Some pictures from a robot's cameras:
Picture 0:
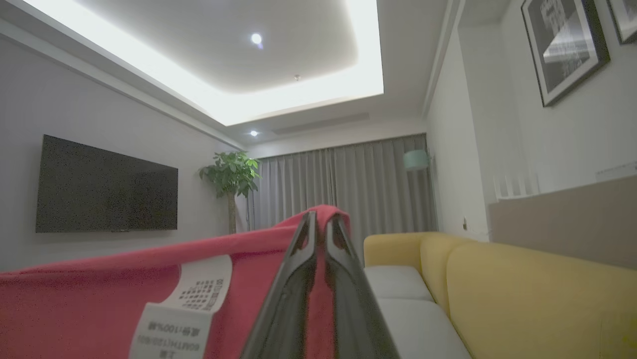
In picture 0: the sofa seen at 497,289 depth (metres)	0.68
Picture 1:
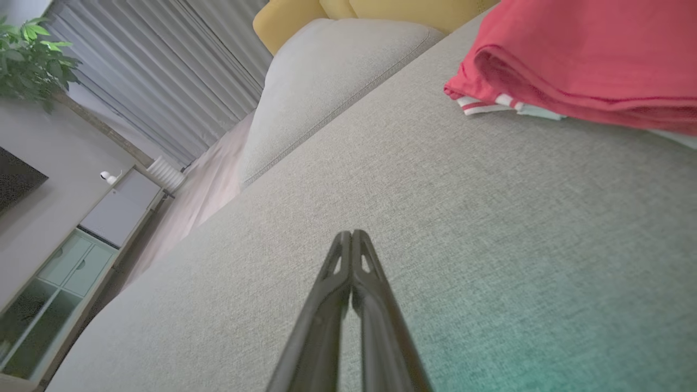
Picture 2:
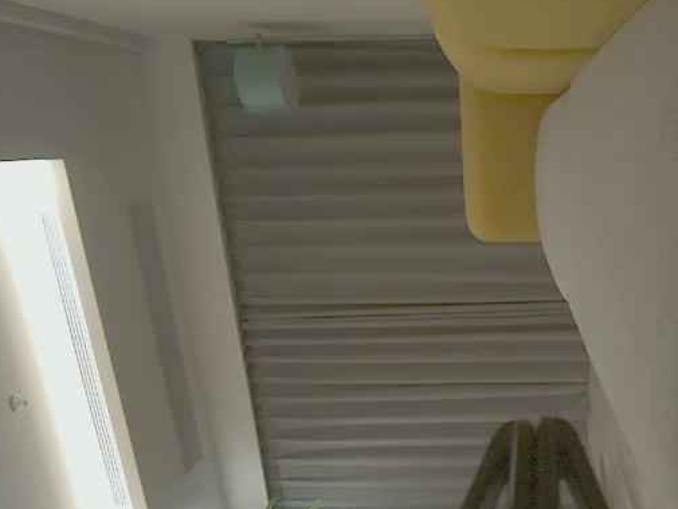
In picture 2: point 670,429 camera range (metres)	0.55
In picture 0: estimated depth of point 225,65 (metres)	2.58
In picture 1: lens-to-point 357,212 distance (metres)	0.20
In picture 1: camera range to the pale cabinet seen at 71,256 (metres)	1.70
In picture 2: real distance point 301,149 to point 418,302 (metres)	0.97
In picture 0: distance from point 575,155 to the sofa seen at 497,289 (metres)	0.87
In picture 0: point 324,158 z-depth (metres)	3.76
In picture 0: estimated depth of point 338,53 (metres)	2.46
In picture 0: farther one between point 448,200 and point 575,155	point 448,200
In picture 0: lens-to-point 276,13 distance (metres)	1.99
